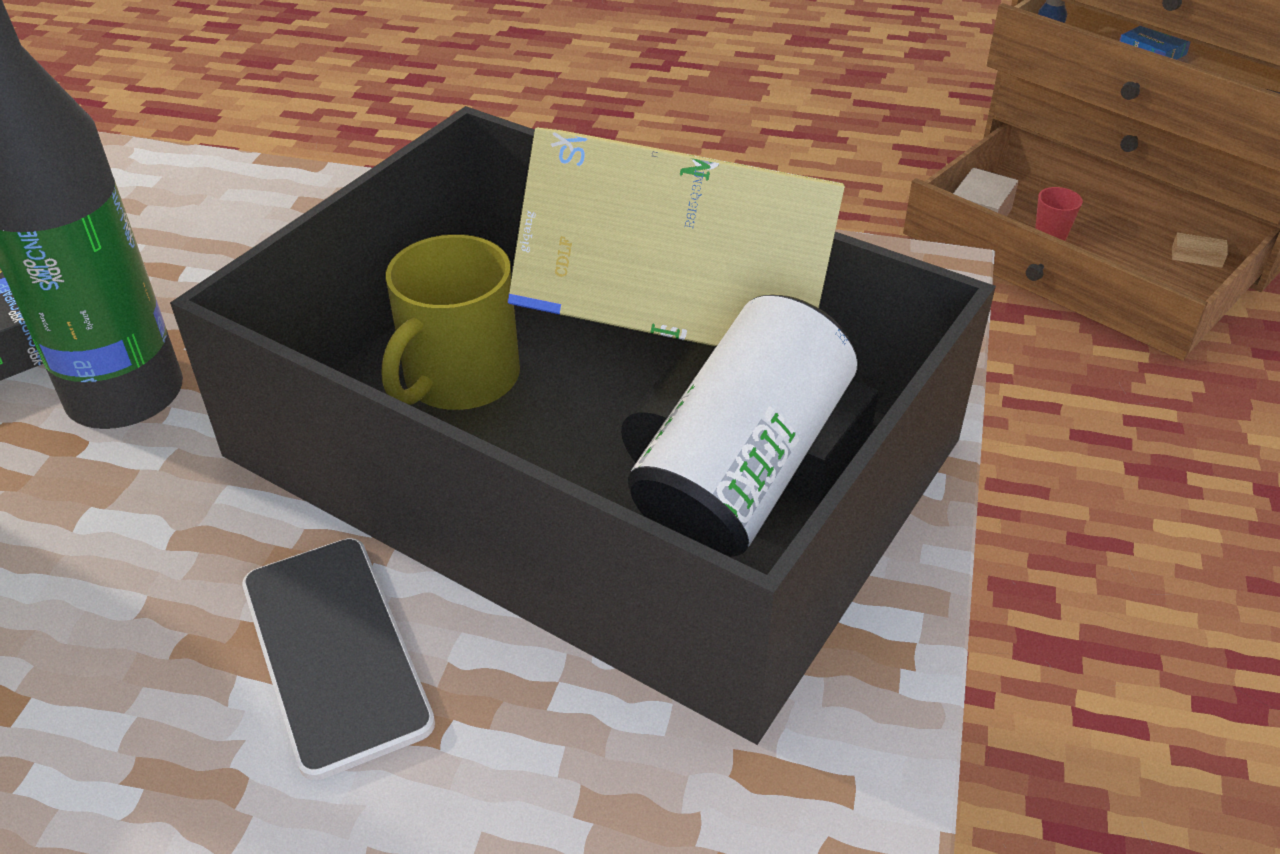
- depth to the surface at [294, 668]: 63.6 centimetres
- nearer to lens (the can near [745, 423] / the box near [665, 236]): the can
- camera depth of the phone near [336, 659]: 64.0 centimetres
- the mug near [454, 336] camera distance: 74.6 centimetres
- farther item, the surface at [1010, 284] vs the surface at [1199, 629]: the surface at [1010, 284]
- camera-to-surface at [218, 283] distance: 69.6 centimetres
